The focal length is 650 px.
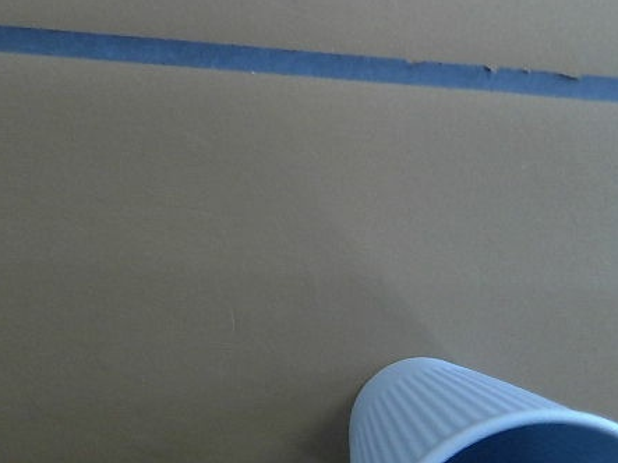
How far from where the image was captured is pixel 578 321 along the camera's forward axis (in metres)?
0.26

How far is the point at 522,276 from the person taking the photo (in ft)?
0.85

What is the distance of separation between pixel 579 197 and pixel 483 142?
0.147ft

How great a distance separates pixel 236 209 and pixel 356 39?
80mm

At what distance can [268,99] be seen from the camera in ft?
0.81

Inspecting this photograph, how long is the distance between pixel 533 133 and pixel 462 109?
0.099 feet

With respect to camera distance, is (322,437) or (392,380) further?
(322,437)

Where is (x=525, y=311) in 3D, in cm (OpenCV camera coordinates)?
(8.6, 3.2, 26.0)

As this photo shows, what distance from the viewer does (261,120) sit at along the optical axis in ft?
0.81

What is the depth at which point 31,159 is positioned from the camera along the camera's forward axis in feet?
0.79

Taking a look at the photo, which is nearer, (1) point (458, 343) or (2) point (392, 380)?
(2) point (392, 380)

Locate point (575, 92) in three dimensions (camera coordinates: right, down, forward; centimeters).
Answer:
(10.6, -5.5, 25.9)

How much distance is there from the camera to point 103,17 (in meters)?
0.24

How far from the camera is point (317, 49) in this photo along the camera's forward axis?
0.25 meters

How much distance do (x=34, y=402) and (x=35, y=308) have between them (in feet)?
0.12

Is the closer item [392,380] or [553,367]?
[392,380]

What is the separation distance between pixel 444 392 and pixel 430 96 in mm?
113

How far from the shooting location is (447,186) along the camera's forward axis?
0.26m

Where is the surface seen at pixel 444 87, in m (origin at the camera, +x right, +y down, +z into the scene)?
(0.053, -0.057, 0.254)

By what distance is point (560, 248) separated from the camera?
0.855 ft

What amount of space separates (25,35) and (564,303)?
0.761 feet
